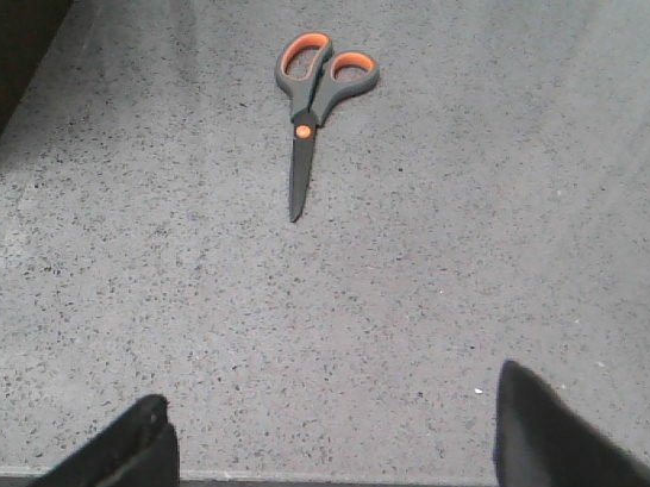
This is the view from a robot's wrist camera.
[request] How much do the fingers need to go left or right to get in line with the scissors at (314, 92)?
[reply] Left 16mm.
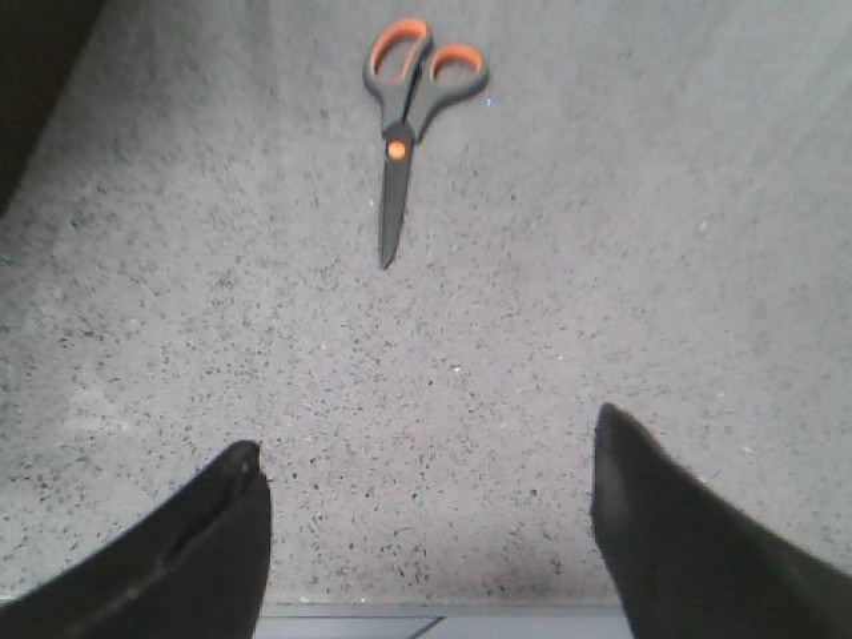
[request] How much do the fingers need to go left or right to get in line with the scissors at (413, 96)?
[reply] Left 11mm.
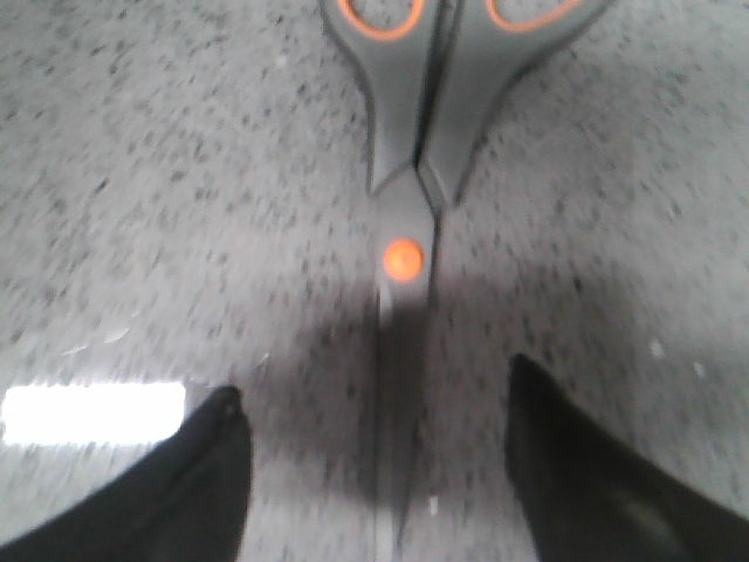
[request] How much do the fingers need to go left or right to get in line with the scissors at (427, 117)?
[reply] Right 11mm.
